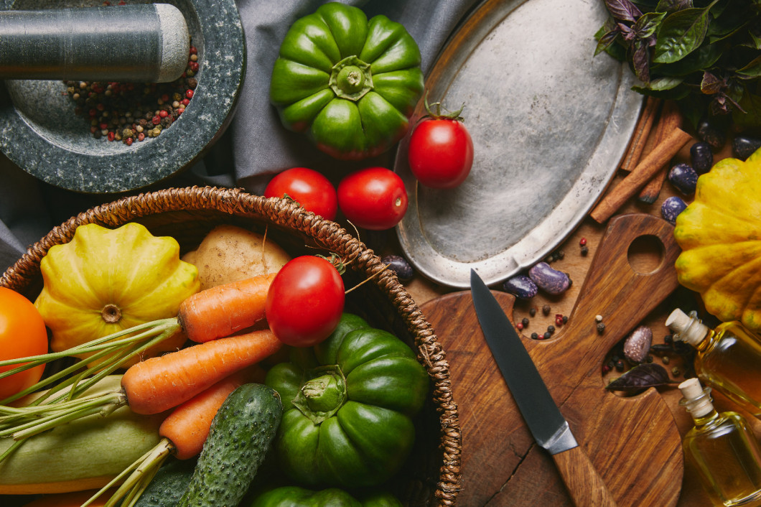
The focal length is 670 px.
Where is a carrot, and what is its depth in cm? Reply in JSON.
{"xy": [192, 370], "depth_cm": 43.1}
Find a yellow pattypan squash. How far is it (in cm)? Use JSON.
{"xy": [112, 284], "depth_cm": 42.9}
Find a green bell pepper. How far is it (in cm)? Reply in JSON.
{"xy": [349, 406], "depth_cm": 41.2}
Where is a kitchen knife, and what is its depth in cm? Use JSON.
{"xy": [536, 400], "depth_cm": 48.5}
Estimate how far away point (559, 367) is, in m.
0.505
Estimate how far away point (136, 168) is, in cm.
46.1
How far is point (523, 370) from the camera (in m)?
0.490
